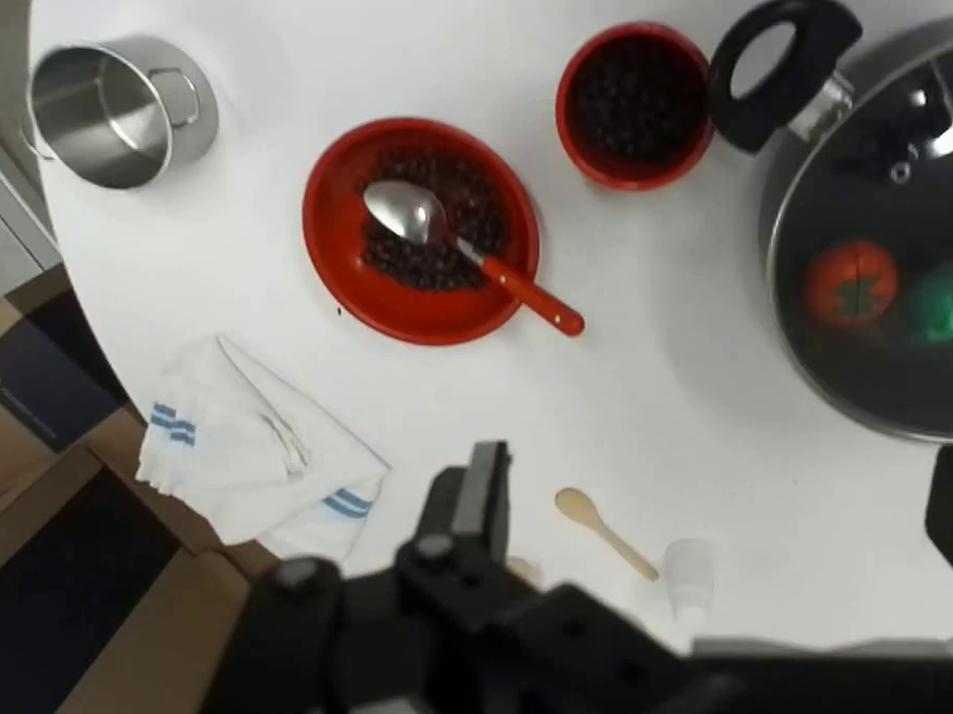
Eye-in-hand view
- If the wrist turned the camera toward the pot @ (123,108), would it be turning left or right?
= left
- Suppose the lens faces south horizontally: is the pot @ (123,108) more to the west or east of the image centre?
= east
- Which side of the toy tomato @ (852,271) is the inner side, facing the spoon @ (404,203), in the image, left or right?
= left
